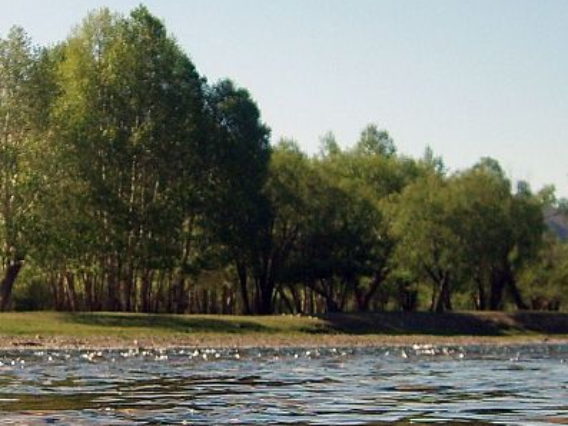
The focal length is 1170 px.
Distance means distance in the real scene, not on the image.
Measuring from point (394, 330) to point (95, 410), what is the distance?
2231 inches

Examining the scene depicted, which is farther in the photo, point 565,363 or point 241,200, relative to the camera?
point 241,200

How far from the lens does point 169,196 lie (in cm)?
6798

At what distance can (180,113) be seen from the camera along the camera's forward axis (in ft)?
219

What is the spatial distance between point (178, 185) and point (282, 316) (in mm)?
9676

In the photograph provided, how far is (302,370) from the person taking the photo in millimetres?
25444

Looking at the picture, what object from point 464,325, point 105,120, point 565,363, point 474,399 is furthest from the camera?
point 464,325

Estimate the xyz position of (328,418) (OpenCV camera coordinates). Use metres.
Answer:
(0.45, 2.18, 12.61)

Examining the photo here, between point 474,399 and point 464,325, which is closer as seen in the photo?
point 474,399

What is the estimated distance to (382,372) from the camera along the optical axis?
82.9ft

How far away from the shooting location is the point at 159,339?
49497 mm

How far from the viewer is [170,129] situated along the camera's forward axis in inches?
2612

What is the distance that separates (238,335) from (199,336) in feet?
11.6

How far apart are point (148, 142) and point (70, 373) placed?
43.7m

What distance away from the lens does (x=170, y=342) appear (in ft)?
156

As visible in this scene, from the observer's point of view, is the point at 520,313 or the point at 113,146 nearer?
the point at 113,146

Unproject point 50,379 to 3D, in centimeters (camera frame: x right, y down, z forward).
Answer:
(-404, 292, 2001)

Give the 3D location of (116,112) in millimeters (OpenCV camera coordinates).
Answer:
(-9333, -5679, 65045)

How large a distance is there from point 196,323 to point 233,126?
18.3 metres

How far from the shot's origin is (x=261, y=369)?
84.2 feet

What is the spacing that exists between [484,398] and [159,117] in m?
50.8

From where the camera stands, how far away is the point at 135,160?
66600 millimetres

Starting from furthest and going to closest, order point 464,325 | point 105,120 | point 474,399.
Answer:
point 464,325
point 105,120
point 474,399
